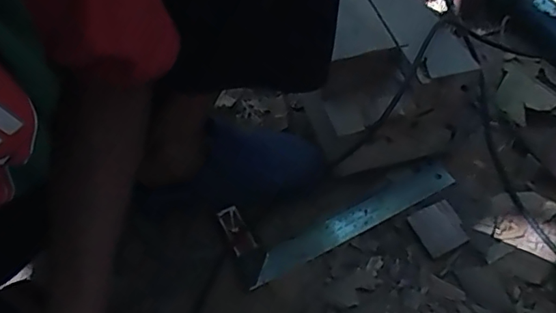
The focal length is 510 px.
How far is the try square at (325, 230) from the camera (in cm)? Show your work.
Opposite edges: (236, 260), (440, 165)
True span ~ 28.9 cm
Span in the image = sqrt((440 - 236)**2 + (260 - 165)**2) = 225 px
Distance from the camera = focal length * true span / span in the image = 510 * 28.9 / 225 = 65.5 cm
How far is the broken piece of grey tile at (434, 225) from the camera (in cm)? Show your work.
Opposite edges: (424, 207), (450, 251)
True span ~ 6.3 cm
Span in the image = sqrt((450 - 424)**2 + (251 - 207)**2) = 51 px
Distance from the camera = focal length * true span / span in the image = 510 * 6.3 / 51 = 63.0 cm
